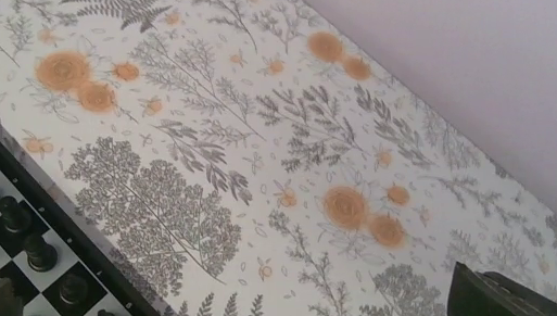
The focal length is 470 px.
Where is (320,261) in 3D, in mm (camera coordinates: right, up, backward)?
(33, -84, -390)

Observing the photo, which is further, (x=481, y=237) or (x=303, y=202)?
(x=481, y=237)

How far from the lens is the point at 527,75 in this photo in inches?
16.08

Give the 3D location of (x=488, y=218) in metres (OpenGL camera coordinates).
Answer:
(0.193, -0.056, -0.454)

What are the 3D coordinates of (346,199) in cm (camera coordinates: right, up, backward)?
(5.9, -3.6, -42.2)

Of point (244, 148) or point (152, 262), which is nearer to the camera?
point (152, 262)

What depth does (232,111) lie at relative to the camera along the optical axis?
43.1 cm

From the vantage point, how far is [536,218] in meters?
0.468

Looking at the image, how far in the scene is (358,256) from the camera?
40.1 centimetres

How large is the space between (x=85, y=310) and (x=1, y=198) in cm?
10.3

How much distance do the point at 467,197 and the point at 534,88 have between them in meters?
0.113

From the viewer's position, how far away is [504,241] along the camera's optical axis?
0.447m

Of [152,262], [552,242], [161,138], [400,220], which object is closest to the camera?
[152,262]

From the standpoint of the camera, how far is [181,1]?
18.66 inches

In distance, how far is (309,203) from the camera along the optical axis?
0.410 meters

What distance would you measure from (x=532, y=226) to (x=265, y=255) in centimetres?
26.3

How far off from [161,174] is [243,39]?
17.2 centimetres

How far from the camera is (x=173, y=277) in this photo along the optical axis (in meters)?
0.351

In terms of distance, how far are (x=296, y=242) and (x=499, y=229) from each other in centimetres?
19.8

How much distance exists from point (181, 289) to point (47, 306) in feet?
0.309

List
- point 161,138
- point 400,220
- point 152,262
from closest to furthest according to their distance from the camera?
point 152,262
point 161,138
point 400,220

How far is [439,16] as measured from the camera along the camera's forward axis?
0.428 meters
